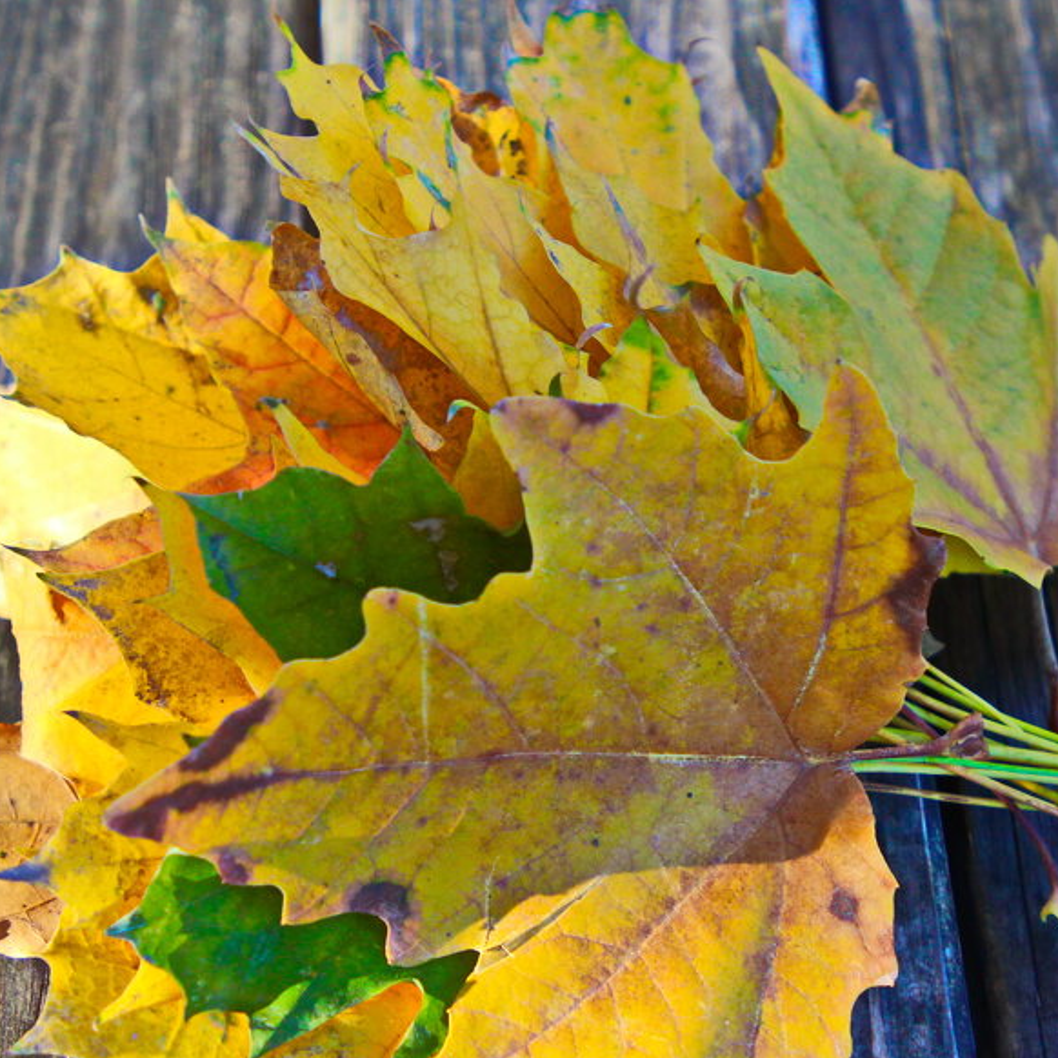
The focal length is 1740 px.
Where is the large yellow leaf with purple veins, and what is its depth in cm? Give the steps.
Position in the image: (586, 688)
Opposite edges: (226, 871), (906, 519)
Span in the image = sqrt((906 - 226)^2 + (871 - 519)^2) = 766 px
Actual span: about 11.4 cm
Depth = focal length * actual span / span in the image = 1740 * 11.4 / 766 = 25.9 cm
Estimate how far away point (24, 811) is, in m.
0.307
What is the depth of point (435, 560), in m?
0.271
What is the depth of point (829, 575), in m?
0.267
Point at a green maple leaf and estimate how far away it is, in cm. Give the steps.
Position in the image: (280, 960)
Opposite edges: (131, 913), (442, 1017)
Span in the image = sqrt((442 - 131)^2 + (1017 - 913)^2) = 328 px
Actual span: about 5.0 cm
Depth = focal length * actual span / span in the image = 1740 * 5.0 / 328 = 26.5 cm
